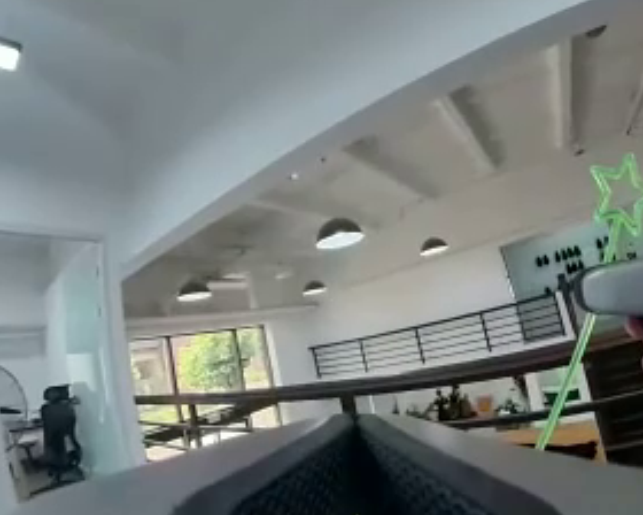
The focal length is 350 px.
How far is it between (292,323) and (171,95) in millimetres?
6992

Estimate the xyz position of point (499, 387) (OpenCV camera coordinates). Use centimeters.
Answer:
(401.0, 302.1, 704.8)

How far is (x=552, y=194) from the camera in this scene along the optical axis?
19.406 feet

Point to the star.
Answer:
[623, 194]

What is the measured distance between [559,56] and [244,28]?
341.3cm

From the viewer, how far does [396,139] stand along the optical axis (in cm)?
484.6

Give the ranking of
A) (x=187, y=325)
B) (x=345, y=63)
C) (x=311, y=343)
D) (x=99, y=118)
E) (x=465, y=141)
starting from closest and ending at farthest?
(x=345, y=63)
(x=99, y=118)
(x=465, y=141)
(x=187, y=325)
(x=311, y=343)

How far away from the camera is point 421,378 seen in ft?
4.467

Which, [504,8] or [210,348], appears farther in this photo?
[210,348]

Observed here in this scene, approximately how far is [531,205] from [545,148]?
3.871 feet

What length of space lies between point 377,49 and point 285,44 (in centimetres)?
68.2

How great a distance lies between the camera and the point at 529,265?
7217 millimetres

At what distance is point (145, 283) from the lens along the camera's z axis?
557.7cm

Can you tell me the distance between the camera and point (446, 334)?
7.359 metres

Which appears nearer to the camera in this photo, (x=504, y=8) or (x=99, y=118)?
(x=504, y=8)

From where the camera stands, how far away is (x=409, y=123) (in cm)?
447.0

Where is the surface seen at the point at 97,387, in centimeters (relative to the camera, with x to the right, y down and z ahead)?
(-189.4, 109.2, 260.7)

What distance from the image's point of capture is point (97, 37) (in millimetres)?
2163
